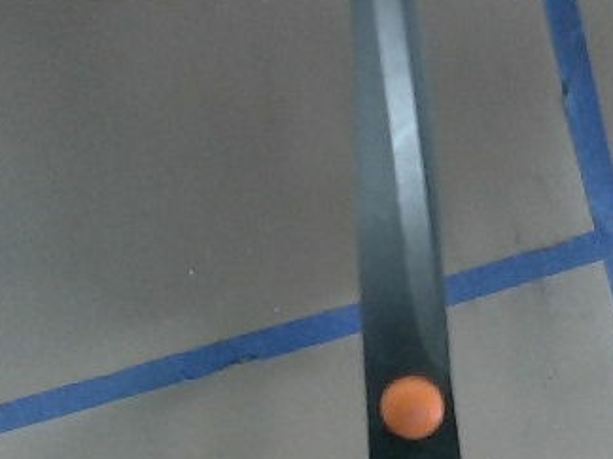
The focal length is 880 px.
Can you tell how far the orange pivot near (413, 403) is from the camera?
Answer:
141 millimeters.
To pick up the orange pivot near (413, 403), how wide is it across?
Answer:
10 millimeters.
